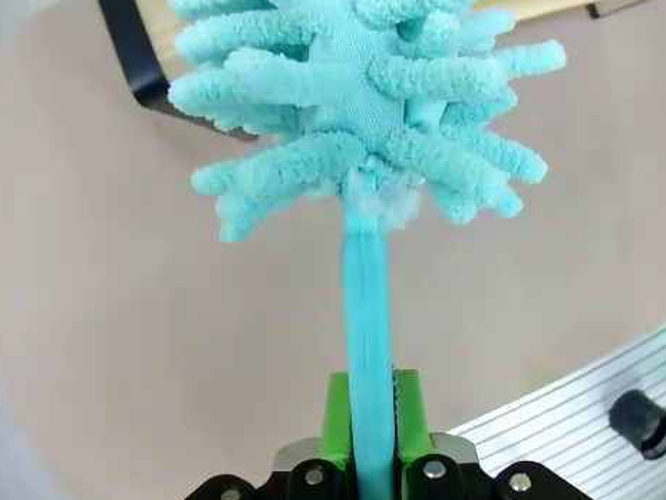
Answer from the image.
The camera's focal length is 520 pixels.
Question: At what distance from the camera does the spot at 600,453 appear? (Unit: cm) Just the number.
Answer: 75.3

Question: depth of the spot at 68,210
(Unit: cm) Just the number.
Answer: 48.9

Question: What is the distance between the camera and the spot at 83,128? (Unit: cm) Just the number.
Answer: 47.6

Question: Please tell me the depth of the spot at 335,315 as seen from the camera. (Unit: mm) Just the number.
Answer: 528

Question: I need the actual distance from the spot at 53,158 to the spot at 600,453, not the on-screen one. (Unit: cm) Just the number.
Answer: 90.1

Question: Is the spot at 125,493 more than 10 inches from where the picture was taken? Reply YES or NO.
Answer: YES

